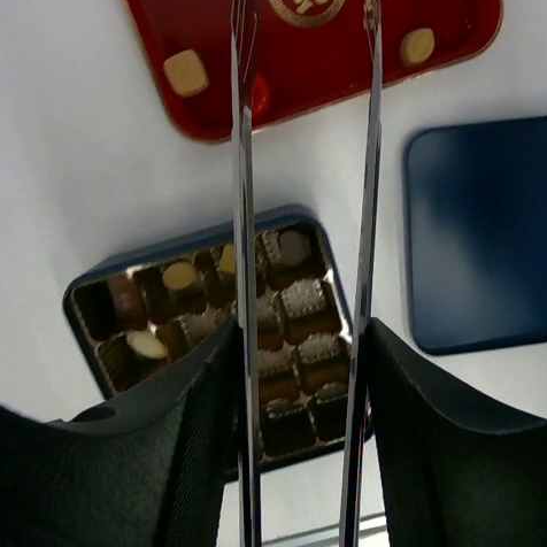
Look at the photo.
Question: If I crop the image to keep only what lies left of the gripper, will the tan round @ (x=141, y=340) still be in the crop?
Answer: yes

Question: Would you disagree or agree with calling it a mistake to say the tan round is left of the gripper from the camera's view?
Answer: disagree

Question: Sweeping left in the camera image, does the gripper travel toward or away from the tan cube @ (x=185, y=70)?
Answer: toward

